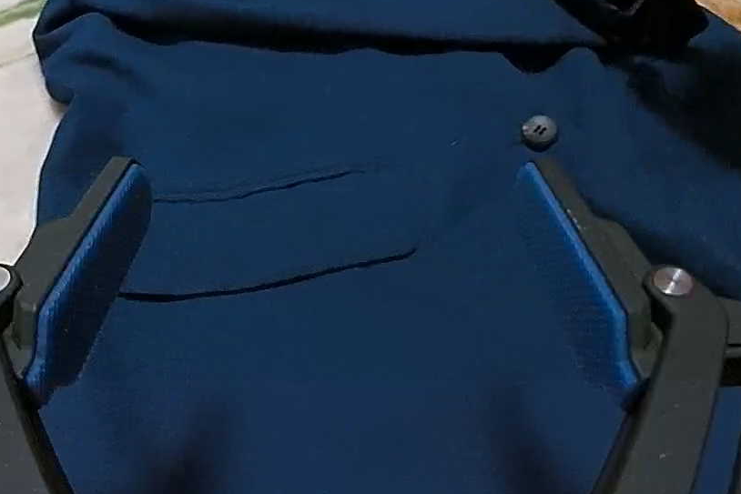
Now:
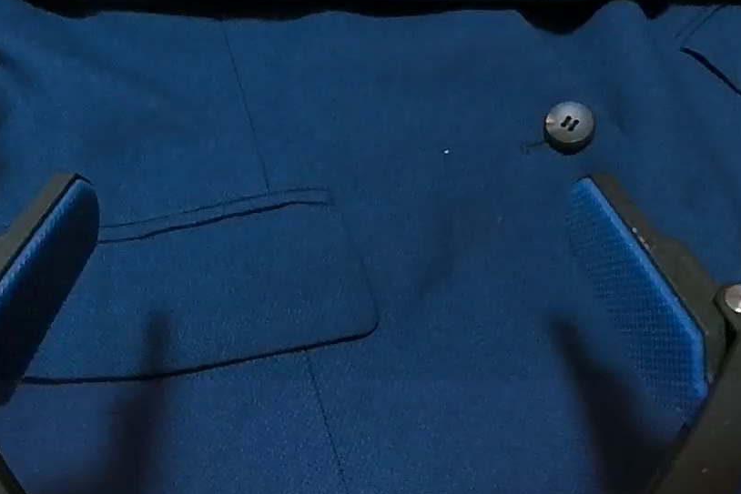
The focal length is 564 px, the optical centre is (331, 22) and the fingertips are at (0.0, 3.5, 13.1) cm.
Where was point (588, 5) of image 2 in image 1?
[558, 50]
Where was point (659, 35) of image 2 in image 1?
[614, 76]
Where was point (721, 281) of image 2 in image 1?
[656, 264]
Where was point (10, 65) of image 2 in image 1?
[126, 74]
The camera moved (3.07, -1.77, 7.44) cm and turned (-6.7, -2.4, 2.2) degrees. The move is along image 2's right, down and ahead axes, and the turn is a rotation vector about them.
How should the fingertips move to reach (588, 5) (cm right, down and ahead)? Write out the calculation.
Match in image 1: (558, 50)
Lens distortion: too large to triangulate
Estimated depth: about 23.6 cm
Right of the camera: about 11.6 cm
Down from the camera: about -0.8 cm
From the fingertips = (right, down, depth) - fingertips = (11.6, -0.8, 23.6) - (0.0, 3.5, 13.1) = (11.6, -4.3, 10.5) cm
Between the fingers? no
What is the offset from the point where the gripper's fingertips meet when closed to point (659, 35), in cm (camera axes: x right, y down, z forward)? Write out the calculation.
Match in image 1: (614, 76)
Lens distortion: too large to triangulate
Estimated depth: about 22.1 cm
Right of the camera: about 14.6 cm
Down from the camera: about 0.6 cm
From the fingertips = (right, down, depth) - fingertips = (14.6, 0.6, 22.1) - (0.0, 3.5, 13.1) = (14.6, -2.9, 9.0) cm
Between the fingers? no
